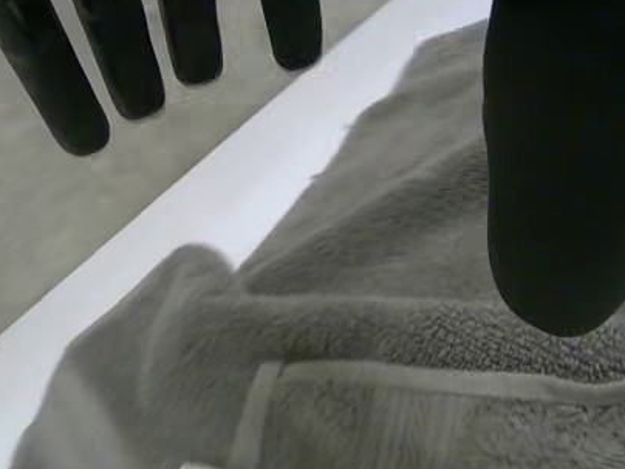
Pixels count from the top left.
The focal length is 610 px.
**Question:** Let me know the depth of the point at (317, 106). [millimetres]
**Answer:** 633 mm

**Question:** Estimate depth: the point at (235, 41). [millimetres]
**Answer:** 701 mm

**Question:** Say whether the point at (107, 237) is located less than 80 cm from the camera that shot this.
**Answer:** yep

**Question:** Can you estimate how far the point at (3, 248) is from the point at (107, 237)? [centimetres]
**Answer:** 10.1 cm

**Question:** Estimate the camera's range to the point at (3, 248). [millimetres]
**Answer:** 579 mm

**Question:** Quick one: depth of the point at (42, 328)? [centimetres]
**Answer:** 54.5 cm

